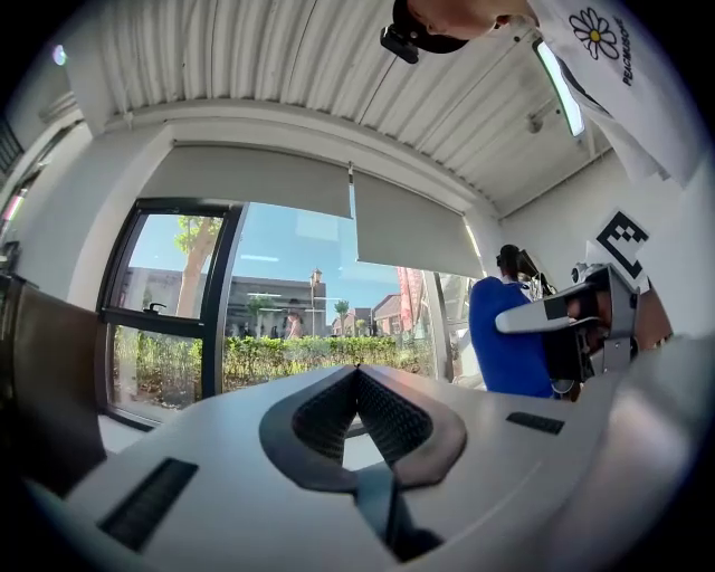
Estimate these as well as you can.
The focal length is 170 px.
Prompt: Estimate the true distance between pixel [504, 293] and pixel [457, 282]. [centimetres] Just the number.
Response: 186.1

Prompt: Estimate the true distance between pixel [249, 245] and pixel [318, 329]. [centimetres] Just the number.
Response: 72.6

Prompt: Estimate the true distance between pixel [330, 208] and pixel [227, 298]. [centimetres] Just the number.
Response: 94.2

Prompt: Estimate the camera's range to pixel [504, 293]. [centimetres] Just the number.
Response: 15.6

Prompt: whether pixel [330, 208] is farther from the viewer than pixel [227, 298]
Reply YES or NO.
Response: YES.

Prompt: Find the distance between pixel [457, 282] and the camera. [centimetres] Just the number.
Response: 174.1

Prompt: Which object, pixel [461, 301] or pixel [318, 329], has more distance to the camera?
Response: pixel [461, 301]

